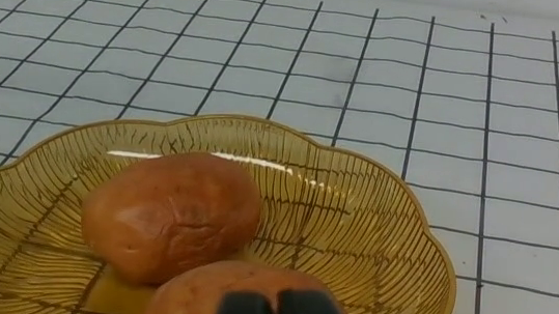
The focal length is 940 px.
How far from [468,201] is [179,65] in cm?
25.3

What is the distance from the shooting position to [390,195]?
20.31 inches

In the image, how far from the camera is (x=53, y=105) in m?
0.652

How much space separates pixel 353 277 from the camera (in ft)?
1.647

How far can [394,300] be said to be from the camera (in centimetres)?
47.7

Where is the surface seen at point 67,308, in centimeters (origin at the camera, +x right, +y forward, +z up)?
(-10.6, 47.4, -7.6)

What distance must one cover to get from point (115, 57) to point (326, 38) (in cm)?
17.1

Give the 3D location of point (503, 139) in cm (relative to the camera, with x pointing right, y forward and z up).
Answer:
(15.0, 63.7, 1.2)

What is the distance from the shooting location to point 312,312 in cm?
10.8

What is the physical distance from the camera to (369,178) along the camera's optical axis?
52.7 centimetres

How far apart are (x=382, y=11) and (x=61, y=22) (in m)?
0.272

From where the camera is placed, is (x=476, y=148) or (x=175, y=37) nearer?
(x=476, y=148)

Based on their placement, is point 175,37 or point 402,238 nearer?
point 402,238

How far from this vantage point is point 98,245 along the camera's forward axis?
469mm

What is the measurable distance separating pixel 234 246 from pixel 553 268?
17.5 centimetres

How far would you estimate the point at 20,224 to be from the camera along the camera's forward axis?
514mm

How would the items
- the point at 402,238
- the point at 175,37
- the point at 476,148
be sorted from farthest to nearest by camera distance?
the point at 175,37, the point at 476,148, the point at 402,238

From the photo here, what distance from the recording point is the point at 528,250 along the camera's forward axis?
53.3 cm

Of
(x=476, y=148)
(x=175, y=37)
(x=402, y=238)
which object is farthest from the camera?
(x=175, y=37)

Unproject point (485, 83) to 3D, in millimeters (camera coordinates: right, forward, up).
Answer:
(153, 705, 55)

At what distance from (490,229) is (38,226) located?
0.839ft

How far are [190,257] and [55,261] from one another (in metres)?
0.084
